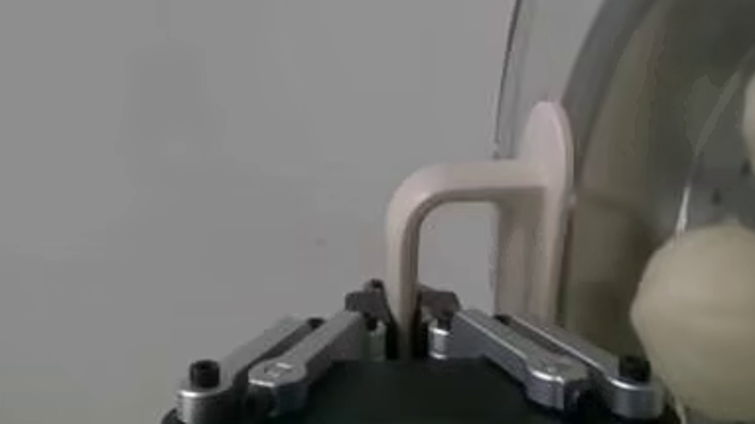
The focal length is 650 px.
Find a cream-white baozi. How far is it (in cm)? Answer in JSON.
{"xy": [720, 320], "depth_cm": 23.9}
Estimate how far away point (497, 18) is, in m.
0.55
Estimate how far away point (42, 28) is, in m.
0.52
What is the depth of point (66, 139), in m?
0.53
